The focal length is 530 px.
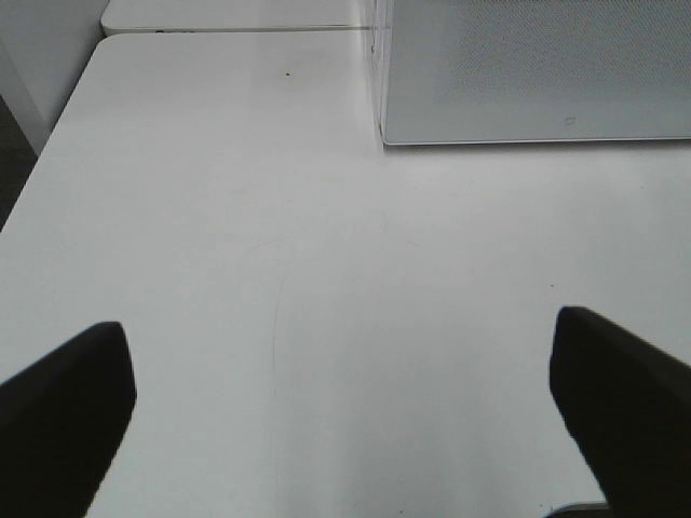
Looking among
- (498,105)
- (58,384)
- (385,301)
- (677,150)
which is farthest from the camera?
(677,150)

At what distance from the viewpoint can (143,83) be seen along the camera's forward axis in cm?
62.1

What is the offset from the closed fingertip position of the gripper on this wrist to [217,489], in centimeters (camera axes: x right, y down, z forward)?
(-7.9, 12.8, 21.7)

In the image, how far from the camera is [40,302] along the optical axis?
0.428 m

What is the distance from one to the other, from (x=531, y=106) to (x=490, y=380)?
0.260 meters

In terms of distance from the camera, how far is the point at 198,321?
0.416 metres

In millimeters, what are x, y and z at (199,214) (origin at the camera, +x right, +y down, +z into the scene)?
(-132, -19, 489)

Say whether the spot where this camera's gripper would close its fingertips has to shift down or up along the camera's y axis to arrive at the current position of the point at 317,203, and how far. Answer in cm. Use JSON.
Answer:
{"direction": "up", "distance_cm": 6.2}

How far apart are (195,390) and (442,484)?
0.178 meters

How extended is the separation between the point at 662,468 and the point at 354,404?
0.985 ft

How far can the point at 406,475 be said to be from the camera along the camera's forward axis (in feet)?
1.121

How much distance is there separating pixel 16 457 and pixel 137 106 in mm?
571

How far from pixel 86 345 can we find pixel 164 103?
1.784 feet

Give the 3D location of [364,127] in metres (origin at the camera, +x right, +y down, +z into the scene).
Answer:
(0.022, -0.114, 0.566)

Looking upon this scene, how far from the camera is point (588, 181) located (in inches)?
20.05

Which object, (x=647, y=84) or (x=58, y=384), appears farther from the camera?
(x=647, y=84)

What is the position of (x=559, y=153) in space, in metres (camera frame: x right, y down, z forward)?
(0.216, -0.082, 0.535)

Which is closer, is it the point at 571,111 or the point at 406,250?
the point at 406,250

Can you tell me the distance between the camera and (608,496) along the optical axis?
10.3 centimetres

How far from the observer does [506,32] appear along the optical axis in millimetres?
440

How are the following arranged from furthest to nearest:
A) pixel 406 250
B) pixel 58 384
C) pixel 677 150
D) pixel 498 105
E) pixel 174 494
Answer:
pixel 677 150 → pixel 498 105 → pixel 406 250 → pixel 174 494 → pixel 58 384

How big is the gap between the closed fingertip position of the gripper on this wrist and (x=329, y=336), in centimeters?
28.9

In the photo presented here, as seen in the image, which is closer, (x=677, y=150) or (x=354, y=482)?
(x=354, y=482)

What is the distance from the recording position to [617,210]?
19.08 inches

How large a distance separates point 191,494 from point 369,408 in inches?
4.93

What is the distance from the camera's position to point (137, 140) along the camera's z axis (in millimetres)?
556

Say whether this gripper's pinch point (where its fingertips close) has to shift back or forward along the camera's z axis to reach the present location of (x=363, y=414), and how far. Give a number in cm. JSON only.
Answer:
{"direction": "forward", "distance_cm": 24.6}
